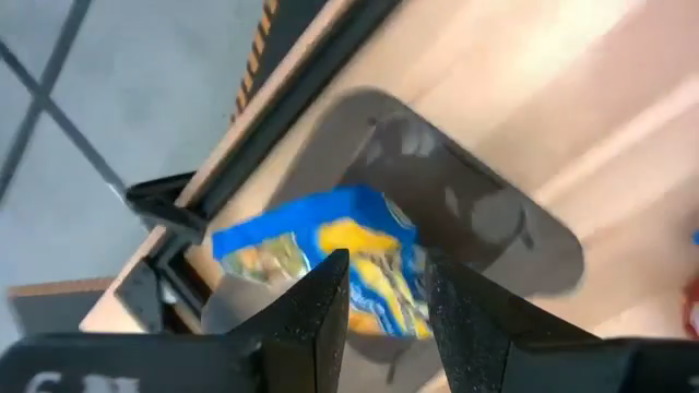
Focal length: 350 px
### Is it the case that the spot at x=8, y=195 is closer to the camera than the spot at x=184, y=212? Reply YES or NO.
NO.

### I want to know how far the spot at x=102, y=123 is from the spot at x=184, y=212. [inches] A rough figure will do. Number only.
58

### So which is further, the spot at x=102, y=123 or the spot at x=583, y=150?
spot at x=102, y=123

### What depth does the camera see the spot at x=144, y=275 at? [inches] A rough figure will do. Number only.
12

### how far the spot at x=8, y=195 from the spot at x=226, y=30
[inches] A rough figure will do. Number only.
58

### The spot at x=226, y=30 and the spot at x=458, y=299: which one is nearer to the camera?
spot at x=458, y=299

